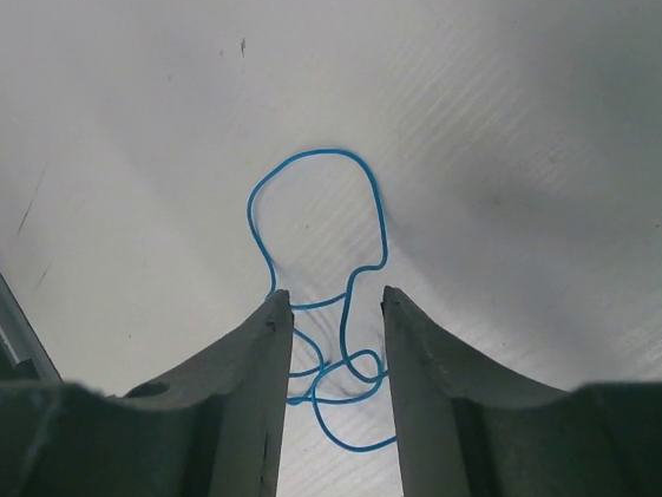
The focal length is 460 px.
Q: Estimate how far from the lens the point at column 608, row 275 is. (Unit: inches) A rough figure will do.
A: approximately 6 in
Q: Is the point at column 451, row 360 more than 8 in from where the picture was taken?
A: no
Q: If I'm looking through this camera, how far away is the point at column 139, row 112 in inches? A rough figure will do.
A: approximately 10 in
